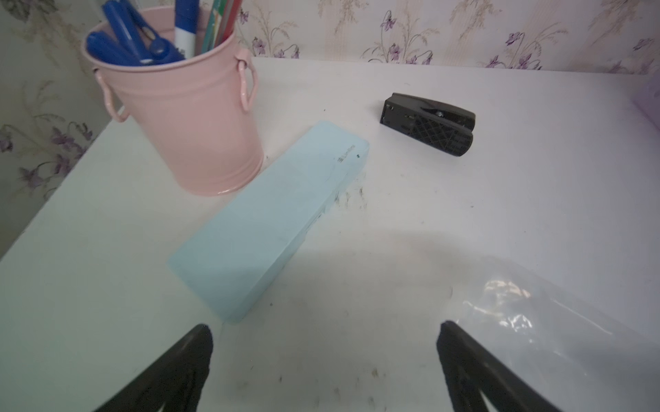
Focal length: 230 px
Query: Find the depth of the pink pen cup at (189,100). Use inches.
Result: It's about 5.9 inches away.
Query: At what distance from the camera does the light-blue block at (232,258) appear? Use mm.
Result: 172 millimetres or so.
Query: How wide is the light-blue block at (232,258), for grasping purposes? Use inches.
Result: Probably around 2.7 inches.
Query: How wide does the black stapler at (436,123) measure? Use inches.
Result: My estimate is 1.9 inches.
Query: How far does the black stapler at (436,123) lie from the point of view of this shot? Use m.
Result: 0.256 metres.
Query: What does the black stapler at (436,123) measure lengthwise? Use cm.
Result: around 10.2 centimetres
